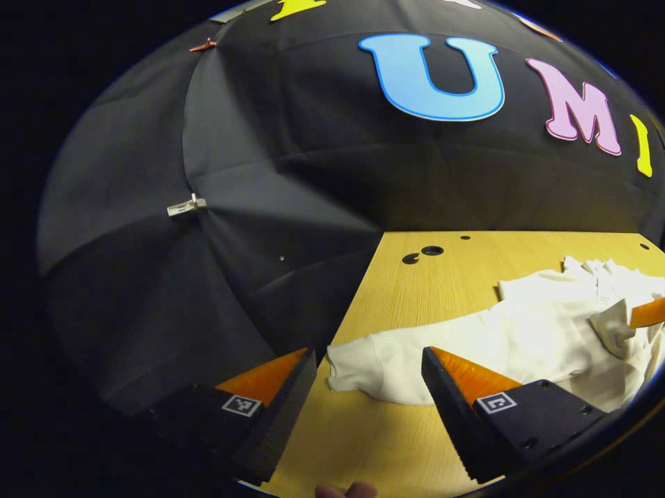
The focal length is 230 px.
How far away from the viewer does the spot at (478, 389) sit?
0.06 m.
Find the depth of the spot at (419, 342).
0.23 m.
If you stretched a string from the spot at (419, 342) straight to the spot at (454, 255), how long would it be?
0.27 m.
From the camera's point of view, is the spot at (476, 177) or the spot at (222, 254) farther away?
The spot at (222, 254).
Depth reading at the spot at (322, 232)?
0.58 m.
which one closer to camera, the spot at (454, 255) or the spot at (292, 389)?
The spot at (292, 389).
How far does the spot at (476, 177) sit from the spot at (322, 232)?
0.43 m.
